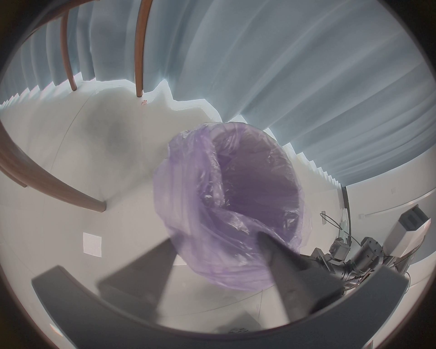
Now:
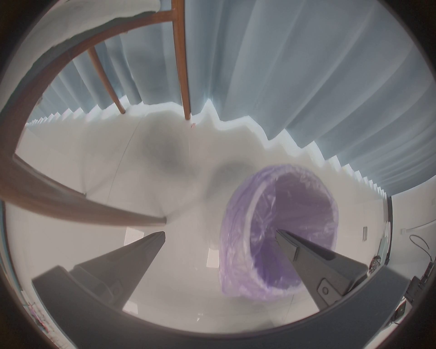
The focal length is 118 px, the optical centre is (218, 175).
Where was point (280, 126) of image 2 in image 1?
[235, 107]
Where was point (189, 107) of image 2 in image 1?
[141, 84]
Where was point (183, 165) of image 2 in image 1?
[128, 143]
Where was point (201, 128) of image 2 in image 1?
[153, 106]
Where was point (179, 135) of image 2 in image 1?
[127, 112]
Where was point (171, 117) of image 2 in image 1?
[122, 93]
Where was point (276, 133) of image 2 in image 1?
[231, 115]
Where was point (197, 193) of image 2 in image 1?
[142, 174]
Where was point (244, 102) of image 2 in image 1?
[200, 81]
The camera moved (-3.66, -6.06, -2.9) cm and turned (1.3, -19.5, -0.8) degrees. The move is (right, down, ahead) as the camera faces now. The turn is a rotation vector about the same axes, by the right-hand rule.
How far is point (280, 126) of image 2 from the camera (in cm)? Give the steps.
Match in image 1: (235, 107)
Lens distortion: too large to triangulate
Depth by eye ~ 39.3 cm
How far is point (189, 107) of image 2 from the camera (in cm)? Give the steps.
Match in image 1: (141, 84)
Lens distortion: too large to triangulate
Depth by eye ~ 42.2 cm
